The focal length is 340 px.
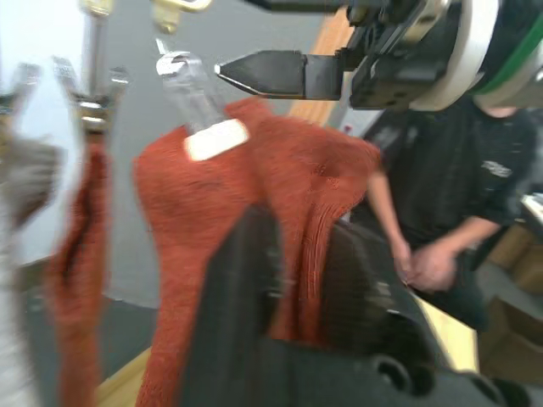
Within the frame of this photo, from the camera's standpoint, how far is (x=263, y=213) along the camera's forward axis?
0.084 metres

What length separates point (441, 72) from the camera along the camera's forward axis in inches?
6.14

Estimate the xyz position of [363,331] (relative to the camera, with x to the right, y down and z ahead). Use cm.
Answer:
(2.0, 2.7, 6.9)

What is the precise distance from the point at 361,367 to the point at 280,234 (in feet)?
0.121

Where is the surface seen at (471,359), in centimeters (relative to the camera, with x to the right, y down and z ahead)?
(28.2, 21.9, 45.7)

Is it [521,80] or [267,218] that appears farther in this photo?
[521,80]

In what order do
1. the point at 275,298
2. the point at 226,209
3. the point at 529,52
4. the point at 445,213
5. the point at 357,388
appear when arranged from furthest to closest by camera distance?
1. the point at 445,213
2. the point at 529,52
3. the point at 226,209
4. the point at 275,298
5. the point at 357,388

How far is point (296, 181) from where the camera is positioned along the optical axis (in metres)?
0.098

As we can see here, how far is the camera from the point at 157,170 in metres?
0.114

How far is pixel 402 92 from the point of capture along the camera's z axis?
0.163m

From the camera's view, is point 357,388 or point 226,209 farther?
point 226,209

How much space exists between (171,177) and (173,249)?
2.4 centimetres

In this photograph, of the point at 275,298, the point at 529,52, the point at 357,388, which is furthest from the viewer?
the point at 529,52

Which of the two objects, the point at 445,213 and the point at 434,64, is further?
the point at 445,213

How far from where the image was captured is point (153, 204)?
4.33 inches

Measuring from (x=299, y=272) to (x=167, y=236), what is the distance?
4.6 centimetres

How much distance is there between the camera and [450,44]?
0.492ft

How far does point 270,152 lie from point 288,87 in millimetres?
78

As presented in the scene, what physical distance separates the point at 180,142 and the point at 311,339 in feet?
0.270

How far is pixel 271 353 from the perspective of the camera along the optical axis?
0.053 metres

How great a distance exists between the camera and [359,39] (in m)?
0.165

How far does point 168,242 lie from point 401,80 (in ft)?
0.422

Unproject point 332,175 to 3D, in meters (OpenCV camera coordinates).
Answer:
(0.019, -0.008, 0.100)
